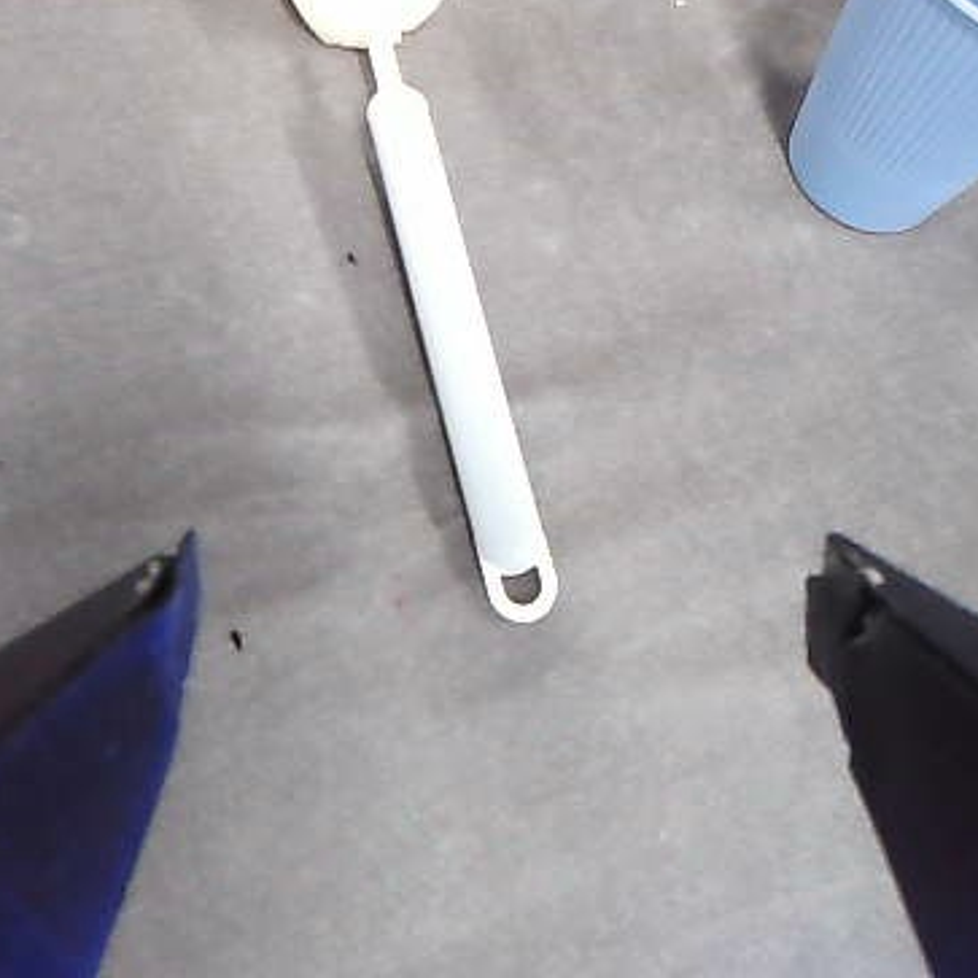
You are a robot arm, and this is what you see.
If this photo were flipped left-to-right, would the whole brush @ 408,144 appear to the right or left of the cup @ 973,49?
Right

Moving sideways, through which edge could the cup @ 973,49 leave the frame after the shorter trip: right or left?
Right

